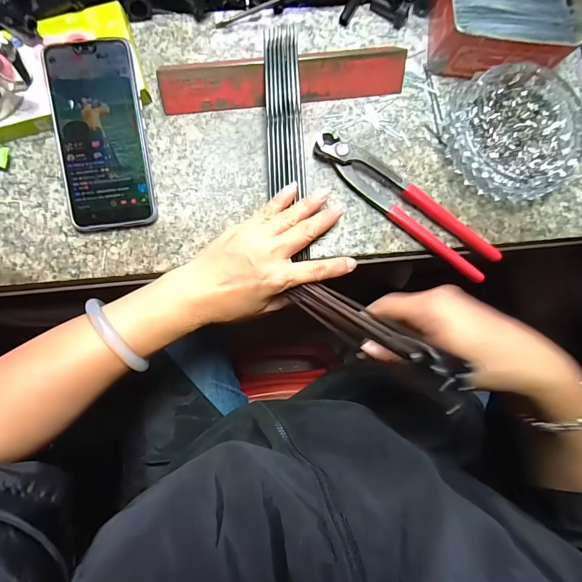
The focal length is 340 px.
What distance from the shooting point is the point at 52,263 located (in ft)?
0.973

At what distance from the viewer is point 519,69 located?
0.332 meters

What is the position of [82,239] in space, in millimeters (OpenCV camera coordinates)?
(-192, -47, 302)

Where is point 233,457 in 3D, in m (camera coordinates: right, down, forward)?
(-0.047, 0.133, 0.273)

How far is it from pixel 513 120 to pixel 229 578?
429 mm

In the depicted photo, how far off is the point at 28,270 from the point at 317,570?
1.053ft

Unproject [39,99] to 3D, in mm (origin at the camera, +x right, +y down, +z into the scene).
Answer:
(-228, -173, 295)

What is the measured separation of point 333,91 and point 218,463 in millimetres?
349

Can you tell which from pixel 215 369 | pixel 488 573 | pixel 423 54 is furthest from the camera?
pixel 215 369

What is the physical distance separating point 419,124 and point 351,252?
5.80 inches

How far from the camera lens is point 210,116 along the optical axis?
327mm

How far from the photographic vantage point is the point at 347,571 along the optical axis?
7.70 inches

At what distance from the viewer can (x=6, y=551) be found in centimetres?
17.9

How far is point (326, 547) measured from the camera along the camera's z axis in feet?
0.675

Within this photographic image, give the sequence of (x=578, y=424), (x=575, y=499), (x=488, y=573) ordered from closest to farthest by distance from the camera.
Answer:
(x=488, y=573) < (x=578, y=424) < (x=575, y=499)

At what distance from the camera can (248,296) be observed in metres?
0.272

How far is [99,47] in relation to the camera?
28.5 centimetres

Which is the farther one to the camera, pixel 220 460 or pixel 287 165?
pixel 287 165

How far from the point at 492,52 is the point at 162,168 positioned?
0.327 m

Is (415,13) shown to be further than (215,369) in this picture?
No

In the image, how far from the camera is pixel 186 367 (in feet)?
1.393

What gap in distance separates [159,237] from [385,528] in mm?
287
